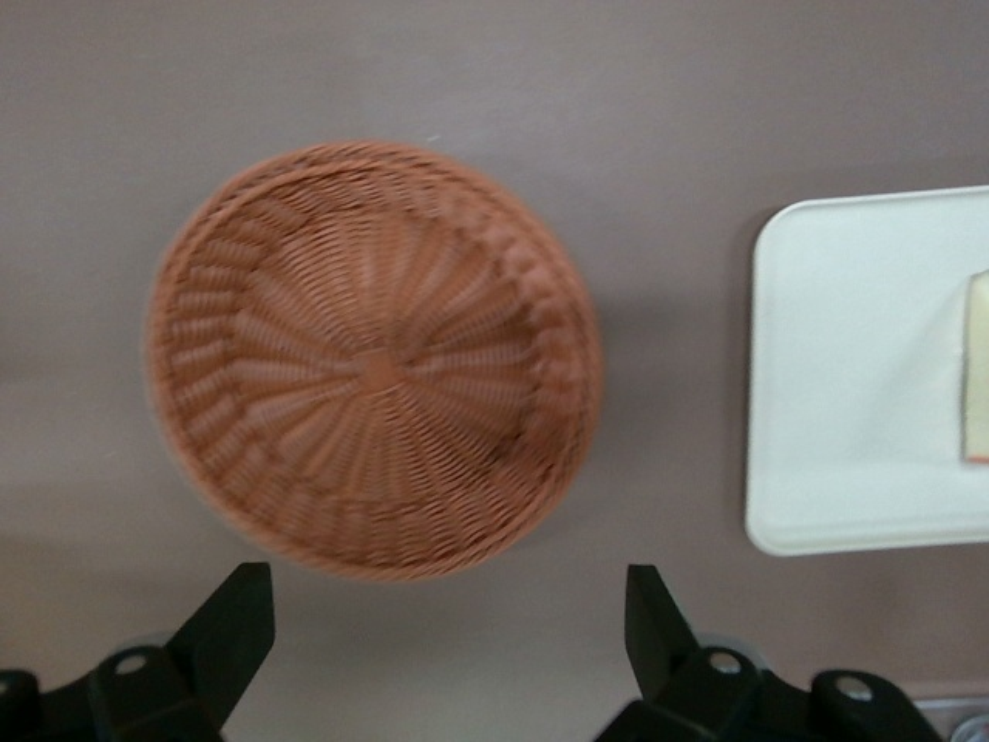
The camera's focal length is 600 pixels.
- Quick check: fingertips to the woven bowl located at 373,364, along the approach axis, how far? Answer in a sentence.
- Moving straight along its axis, the tool tip reaches the level of the woven bowl located at 373,364 after 267 millimetres.
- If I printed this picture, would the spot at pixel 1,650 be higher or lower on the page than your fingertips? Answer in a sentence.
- The spot at pixel 1,650 is lower in the picture.
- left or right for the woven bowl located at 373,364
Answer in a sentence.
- Relative to my fingers, the woven bowl located at 373,364 is on my left.
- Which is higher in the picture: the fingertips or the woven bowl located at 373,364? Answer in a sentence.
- The woven bowl located at 373,364 is higher in the picture.
